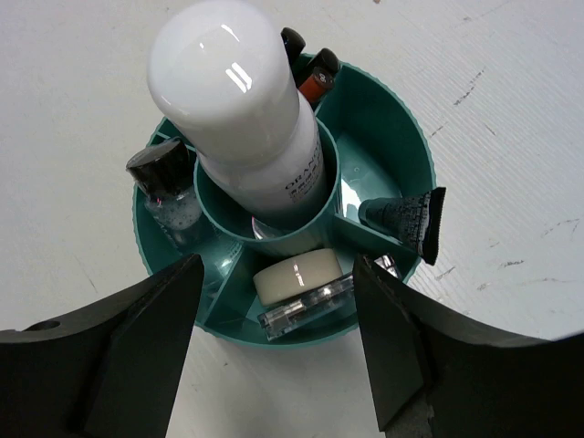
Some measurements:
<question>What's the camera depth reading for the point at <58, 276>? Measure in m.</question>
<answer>The camera is 0.281 meters from the point at <58, 276>.</answer>
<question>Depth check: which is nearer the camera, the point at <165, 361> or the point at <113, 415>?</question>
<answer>The point at <113, 415>, by the look of it.</answer>
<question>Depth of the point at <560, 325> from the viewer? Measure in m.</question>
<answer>Looks like 0.226 meters.</answer>
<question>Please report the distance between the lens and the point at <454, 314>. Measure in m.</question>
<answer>The point at <454, 314> sits about 0.089 meters away.</answer>
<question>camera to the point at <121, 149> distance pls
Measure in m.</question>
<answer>The camera is 0.298 meters from the point at <121, 149>.</answer>
